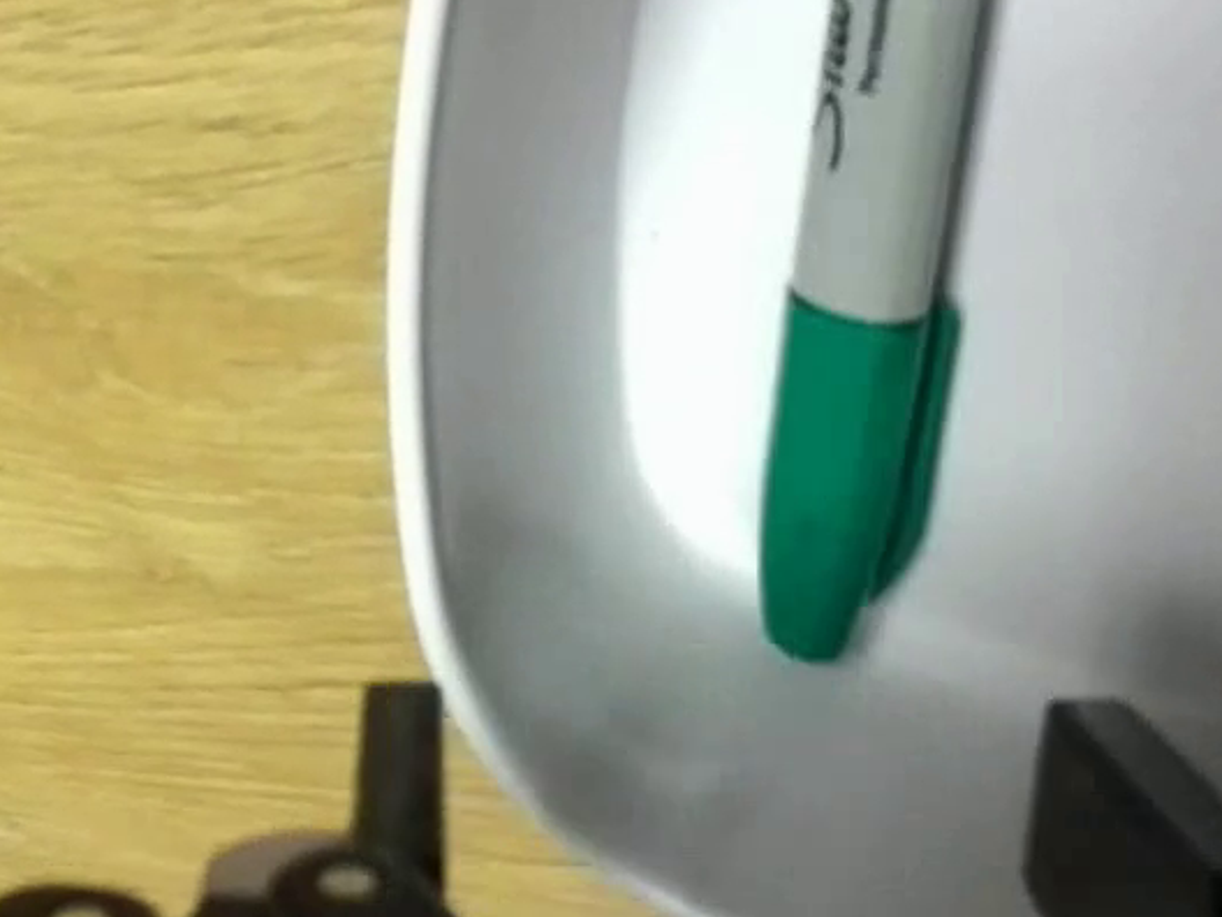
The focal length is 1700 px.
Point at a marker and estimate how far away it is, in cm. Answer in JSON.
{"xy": [871, 211], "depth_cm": 21.3}
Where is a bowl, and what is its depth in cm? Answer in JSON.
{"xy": [501, 373], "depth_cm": 20.5}
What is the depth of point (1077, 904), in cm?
15.5
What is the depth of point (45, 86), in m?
0.268
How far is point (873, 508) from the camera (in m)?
0.227
